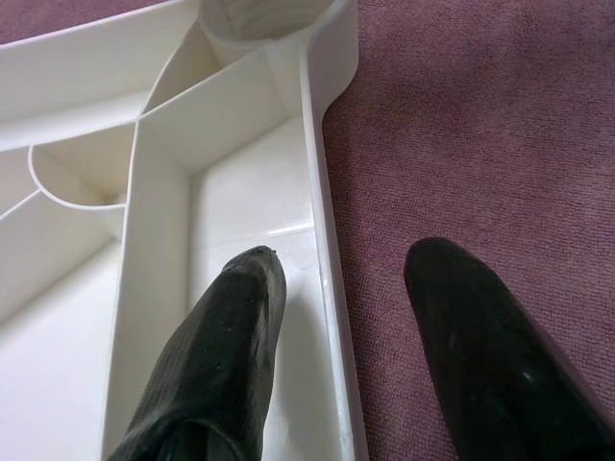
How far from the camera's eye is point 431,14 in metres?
0.166

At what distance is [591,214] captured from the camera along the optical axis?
4.54 inches

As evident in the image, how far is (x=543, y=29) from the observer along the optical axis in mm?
149

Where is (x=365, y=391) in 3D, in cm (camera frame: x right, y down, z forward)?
(1.4, 4.4, 10.6)

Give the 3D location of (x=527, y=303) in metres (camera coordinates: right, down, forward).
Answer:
(0.060, 0.021, 0.108)

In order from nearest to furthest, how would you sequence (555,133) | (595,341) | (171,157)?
(595,341)
(555,133)
(171,157)

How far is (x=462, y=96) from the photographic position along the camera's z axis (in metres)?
0.144

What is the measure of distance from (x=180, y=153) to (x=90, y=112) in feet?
0.216

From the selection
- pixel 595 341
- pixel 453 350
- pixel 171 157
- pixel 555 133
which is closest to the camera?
pixel 453 350

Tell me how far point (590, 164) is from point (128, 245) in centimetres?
14.6

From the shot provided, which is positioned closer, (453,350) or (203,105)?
(453,350)

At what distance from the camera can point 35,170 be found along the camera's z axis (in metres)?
0.135

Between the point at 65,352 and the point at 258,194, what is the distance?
93 millimetres

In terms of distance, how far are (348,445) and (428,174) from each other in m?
0.088

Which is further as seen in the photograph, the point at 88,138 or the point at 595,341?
the point at 88,138

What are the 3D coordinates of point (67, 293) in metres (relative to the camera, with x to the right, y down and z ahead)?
(-0.098, 0.026, 0.154)

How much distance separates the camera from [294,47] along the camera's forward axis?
12.8 cm

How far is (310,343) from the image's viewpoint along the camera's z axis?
11.6 cm

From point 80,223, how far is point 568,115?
0.178m

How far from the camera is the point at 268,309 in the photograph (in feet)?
0.274

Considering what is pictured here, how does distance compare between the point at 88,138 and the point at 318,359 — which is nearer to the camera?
the point at 318,359

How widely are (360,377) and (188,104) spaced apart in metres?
0.111

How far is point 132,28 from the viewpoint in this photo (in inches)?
6.15
